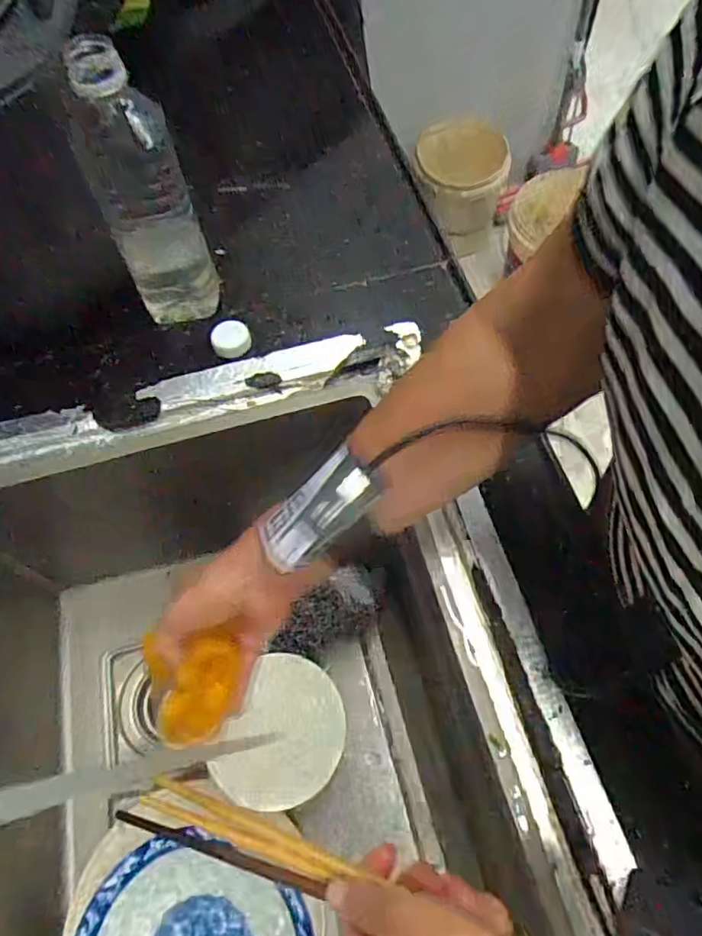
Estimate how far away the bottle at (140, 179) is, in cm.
42.5
